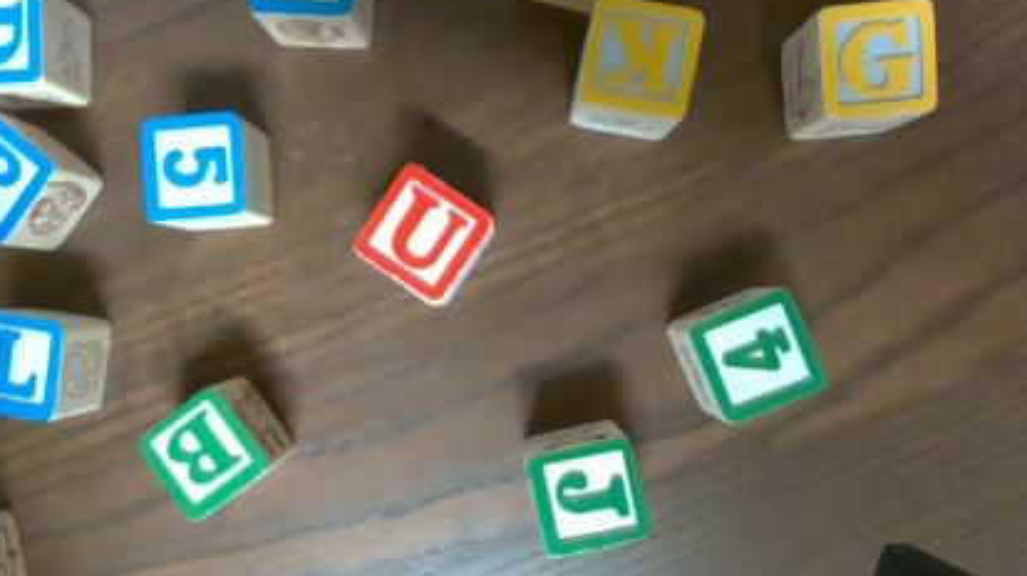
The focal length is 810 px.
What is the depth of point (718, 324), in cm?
22.3
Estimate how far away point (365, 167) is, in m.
0.260
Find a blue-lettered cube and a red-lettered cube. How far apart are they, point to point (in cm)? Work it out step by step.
Blue-lettered cube: pixel (16, 184), depth ≈ 23.8 cm
Red-lettered cube: pixel (425, 237), depth ≈ 22.9 cm
Offset in the image plane ≈ 12.3 cm
Depth offset = 23.8 − 22.9 = 0.9 cm
Distance = √(offset in the image plane² + depth offset²) = √(12.3² + 0.9²) = 12.3 cm
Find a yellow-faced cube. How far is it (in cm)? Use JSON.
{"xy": [859, 80], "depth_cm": 21.7}
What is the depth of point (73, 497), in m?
0.274
